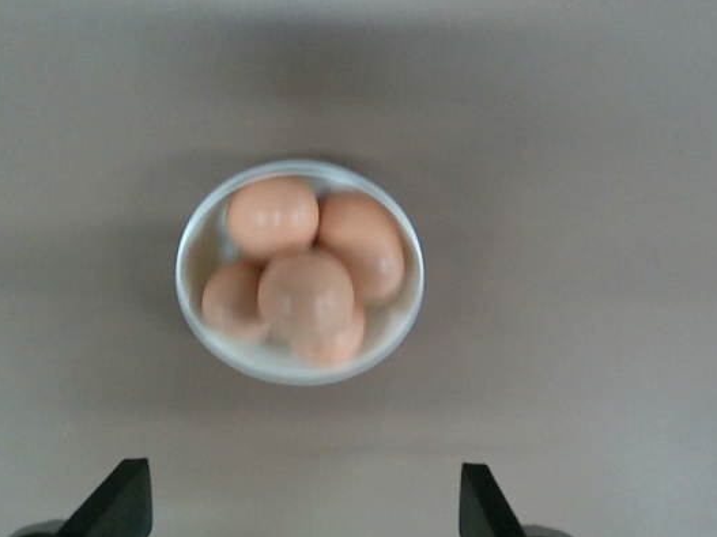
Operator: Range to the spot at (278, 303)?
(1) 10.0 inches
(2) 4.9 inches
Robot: (1)
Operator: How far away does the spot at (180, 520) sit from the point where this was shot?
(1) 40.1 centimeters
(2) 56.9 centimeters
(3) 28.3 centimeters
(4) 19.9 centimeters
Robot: (1)
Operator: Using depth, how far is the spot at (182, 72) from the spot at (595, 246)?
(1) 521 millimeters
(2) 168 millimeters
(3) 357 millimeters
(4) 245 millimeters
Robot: (4)
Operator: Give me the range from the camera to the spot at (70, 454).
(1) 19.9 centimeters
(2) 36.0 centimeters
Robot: (2)
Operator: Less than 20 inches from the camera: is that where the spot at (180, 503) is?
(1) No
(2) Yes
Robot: (2)
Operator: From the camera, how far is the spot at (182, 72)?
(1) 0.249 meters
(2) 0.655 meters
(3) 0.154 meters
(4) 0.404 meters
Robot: (1)
